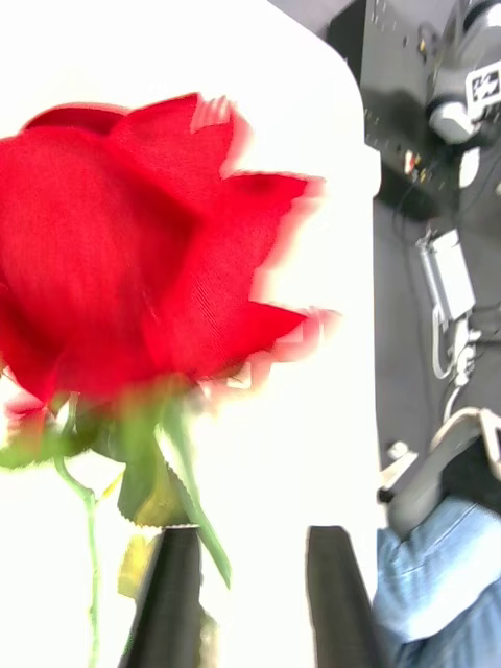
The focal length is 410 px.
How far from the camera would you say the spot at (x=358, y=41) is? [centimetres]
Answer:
141.5
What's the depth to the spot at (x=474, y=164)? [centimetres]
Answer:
208.8
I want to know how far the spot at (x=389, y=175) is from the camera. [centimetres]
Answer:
170.0
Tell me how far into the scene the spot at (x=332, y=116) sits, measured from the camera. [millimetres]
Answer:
360
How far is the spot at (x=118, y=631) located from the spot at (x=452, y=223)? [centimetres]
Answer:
238.3
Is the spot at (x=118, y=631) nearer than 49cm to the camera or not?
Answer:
Yes.
